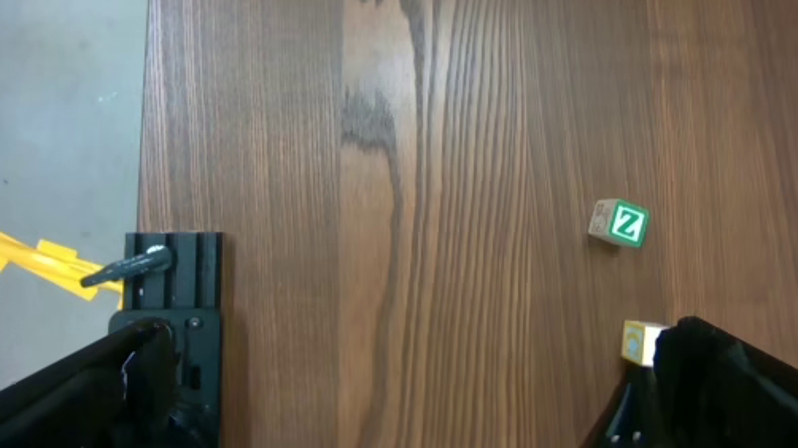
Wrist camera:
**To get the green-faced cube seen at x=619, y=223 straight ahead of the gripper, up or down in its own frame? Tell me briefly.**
Shift down.

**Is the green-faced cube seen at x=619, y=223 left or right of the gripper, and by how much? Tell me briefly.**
Best guess: 15.1 cm right.

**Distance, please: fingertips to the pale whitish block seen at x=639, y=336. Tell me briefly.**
Distance is 37.0 cm.

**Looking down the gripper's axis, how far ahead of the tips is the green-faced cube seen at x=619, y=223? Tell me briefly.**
26.7 cm or so.

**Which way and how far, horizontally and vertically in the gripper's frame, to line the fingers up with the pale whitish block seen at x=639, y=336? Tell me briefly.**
Shift 17.1 cm right and 22.9 cm down.

